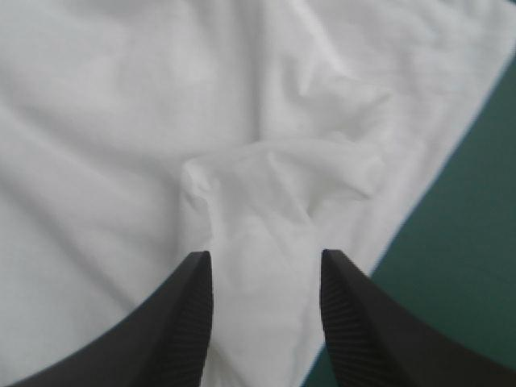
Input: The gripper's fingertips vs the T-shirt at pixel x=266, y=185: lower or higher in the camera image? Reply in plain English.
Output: In the camera image, the gripper's fingertips appear lower than the T-shirt at pixel x=266, y=185.
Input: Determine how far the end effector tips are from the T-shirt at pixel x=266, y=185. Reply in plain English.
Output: The separation between the fingertips and the T-shirt at pixel x=266, y=185 measures 79 millimeters.
